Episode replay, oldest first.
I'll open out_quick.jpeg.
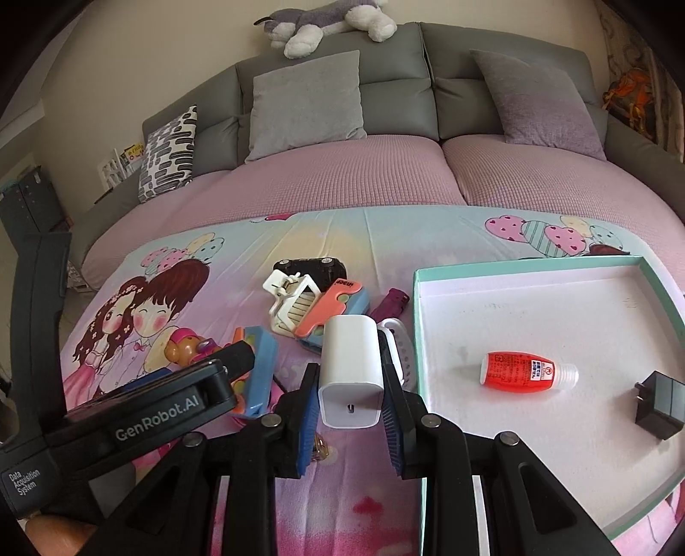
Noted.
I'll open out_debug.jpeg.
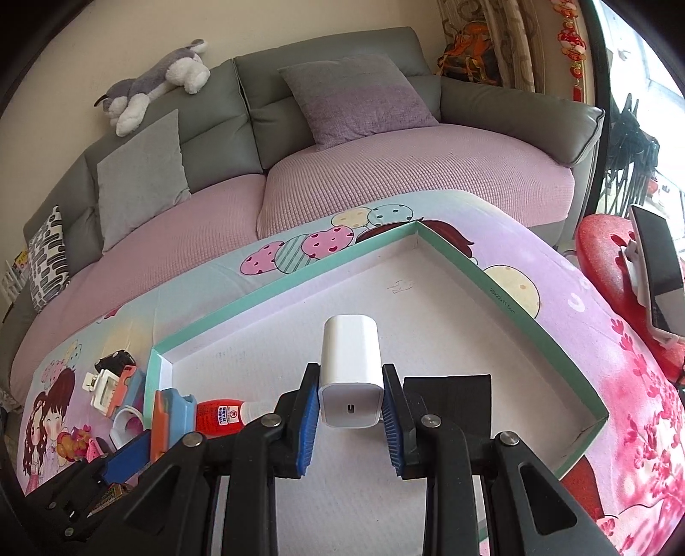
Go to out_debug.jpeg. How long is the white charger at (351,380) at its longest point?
6 cm

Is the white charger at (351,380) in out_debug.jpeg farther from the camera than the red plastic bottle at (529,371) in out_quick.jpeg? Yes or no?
No

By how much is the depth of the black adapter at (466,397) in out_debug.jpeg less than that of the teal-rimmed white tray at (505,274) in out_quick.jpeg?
7 cm

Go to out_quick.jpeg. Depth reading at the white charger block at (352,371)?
11 cm

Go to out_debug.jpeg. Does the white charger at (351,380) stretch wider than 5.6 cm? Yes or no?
No

